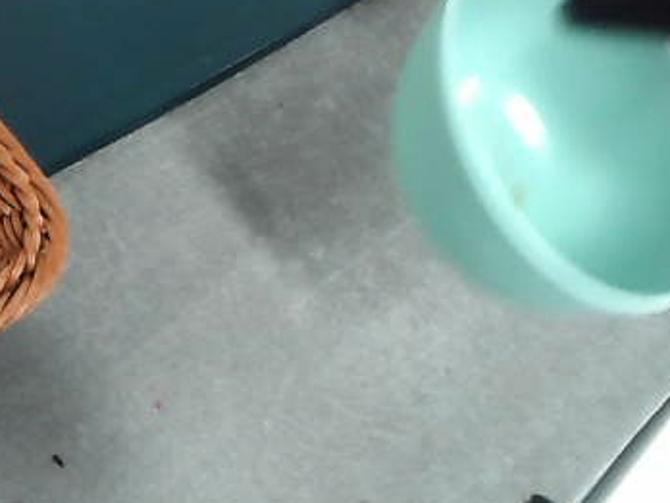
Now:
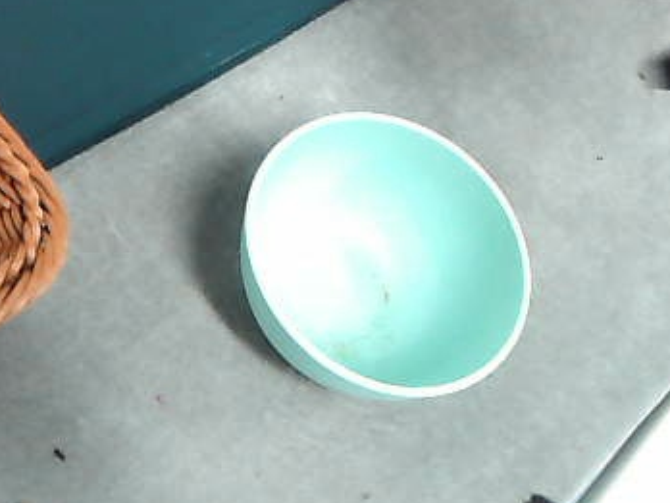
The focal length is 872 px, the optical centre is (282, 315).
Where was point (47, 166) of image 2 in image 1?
[47, 173]
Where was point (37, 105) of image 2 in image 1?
[38, 111]
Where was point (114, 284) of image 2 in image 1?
[114, 290]
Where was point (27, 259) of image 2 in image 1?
[28, 265]
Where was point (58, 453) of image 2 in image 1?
[57, 460]
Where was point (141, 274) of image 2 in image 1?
[141, 281]
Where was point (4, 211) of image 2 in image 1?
[5, 217]
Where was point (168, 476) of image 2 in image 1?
[167, 483]
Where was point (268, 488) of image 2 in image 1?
[267, 495]
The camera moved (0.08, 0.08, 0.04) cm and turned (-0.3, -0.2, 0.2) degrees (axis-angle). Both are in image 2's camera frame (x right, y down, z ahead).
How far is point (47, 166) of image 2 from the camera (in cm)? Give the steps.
Match in image 1: (47, 173)
Lens distortion: small
Without the rotation = (47, 173) rotated by (0.3, 0.2, -0.2) degrees = (50, 169)
Shift in x = 50 - 47 = 3 px, too small to triangulate
Depth ~ 35.8 cm
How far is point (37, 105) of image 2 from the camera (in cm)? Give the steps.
Match in image 1: (38, 111)
Lens distortion: small
Without the rotation = (38, 111) rotated by (0.3, 0.2, -0.2) degrees = (40, 107)
Shift in x = 40 - 37 = 3 px, too small to triangulate
Depth ~ 36.7 cm
